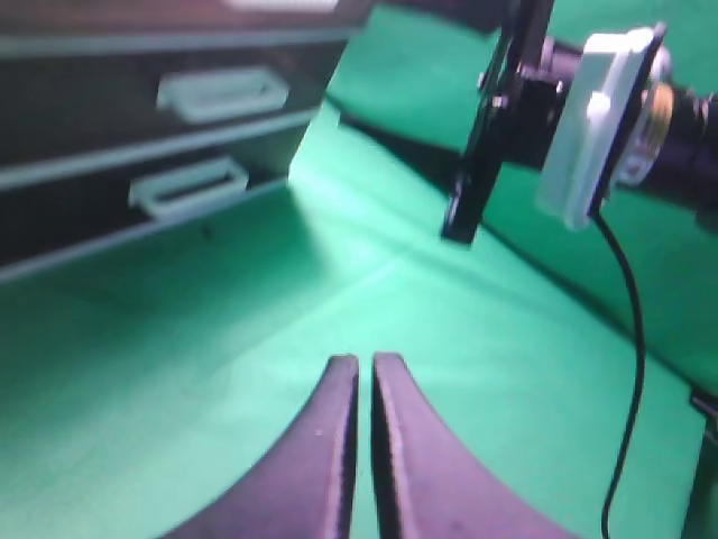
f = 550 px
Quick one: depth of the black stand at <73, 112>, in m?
0.34 m.
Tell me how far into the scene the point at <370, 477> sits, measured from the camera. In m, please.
0.11 m.
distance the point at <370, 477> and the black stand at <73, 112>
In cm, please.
32 cm.
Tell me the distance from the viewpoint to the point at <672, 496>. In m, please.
0.55 m.
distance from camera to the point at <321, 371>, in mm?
473 mm.
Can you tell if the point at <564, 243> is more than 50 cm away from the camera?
Yes.
